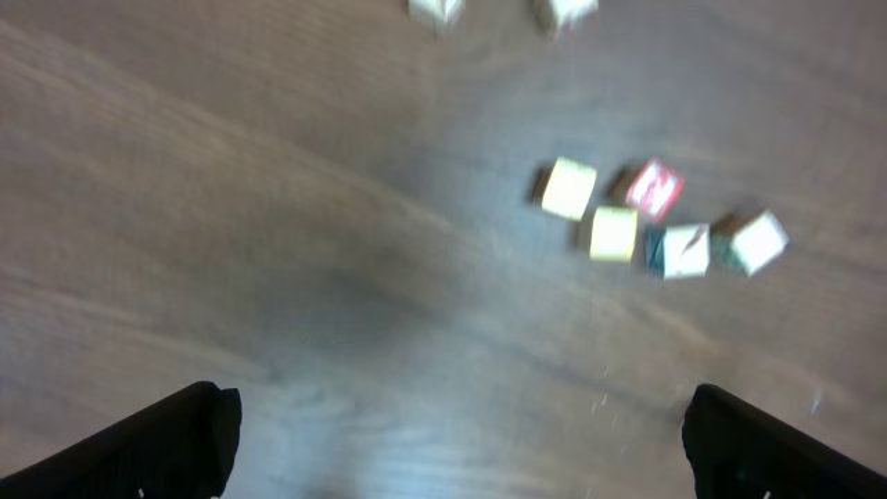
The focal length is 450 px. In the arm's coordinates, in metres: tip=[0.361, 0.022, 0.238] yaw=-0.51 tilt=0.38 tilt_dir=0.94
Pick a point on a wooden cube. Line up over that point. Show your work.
Wooden cube: pixel (571, 179)
Going straight down, the gripper lands at: (427, 271)
Gap right in the picture ≈ 0.095 m
Gap up in the picture ≈ 0.067 m
Picture right, in the arm's axes = (cos(yaw), sin(yaw)) = (cos(-0.51), sin(-0.51)) = (0.873, -0.488)
Picture up, in the arm's axes = (-sin(yaw), cos(yaw)) = (0.488, 0.873)
Move = gap right * picture right + gap up * picture up = 0.095 * (0.873, -0.488) + 0.067 * (0.488, 0.873) = (0.116, 0.012) m
Target = tip + move = (0.361, 0.022) + (0.116, 0.012) = (0.477, 0.034) m
Length of the move = sqrt(0.116^2 + 0.012^2) = 0.117 m
Already lined up (within 0.02 m)? 0.117 >= 0.02, so no
